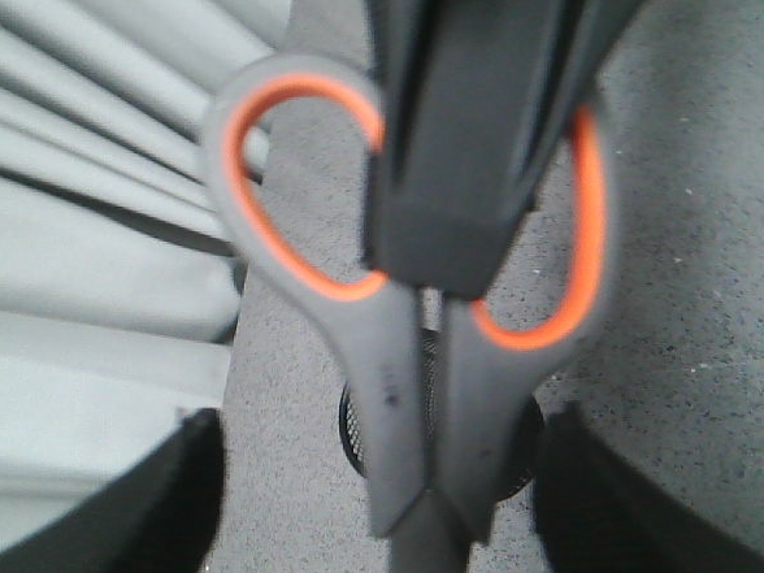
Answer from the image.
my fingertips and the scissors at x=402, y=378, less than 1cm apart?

nope

